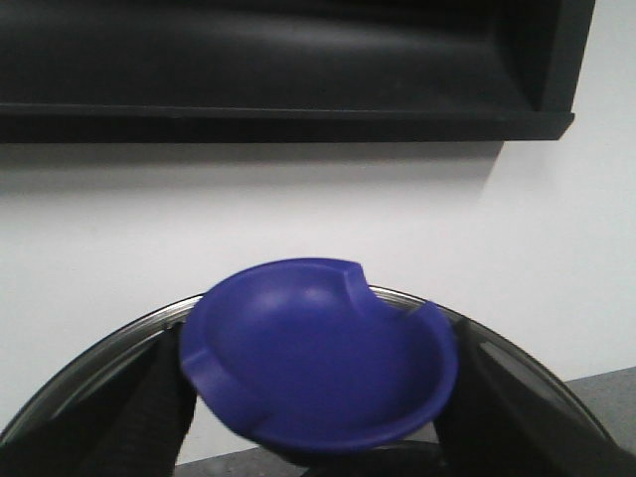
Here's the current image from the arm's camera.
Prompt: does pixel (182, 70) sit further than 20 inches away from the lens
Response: No

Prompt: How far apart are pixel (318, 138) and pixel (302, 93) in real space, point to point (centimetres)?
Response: ~3.3 centimetres

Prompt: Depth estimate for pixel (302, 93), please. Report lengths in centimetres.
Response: Pixel (302, 93) sits about 34.8 centimetres away.

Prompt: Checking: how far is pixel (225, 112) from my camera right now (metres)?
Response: Maybe 0.314 metres.

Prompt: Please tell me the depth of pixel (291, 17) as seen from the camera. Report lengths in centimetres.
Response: Pixel (291, 17) sits about 35.8 centimetres away.

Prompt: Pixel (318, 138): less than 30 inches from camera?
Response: Yes

